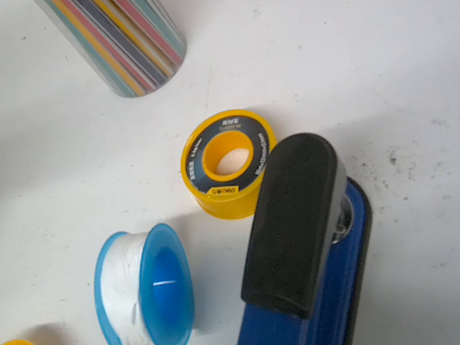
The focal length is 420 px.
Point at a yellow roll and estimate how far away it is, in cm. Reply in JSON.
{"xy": [224, 190], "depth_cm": 21.4}
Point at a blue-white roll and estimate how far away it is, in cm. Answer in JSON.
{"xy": [141, 273], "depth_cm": 17.3}
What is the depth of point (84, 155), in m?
0.297
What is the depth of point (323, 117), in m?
0.232
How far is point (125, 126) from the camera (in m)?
0.294
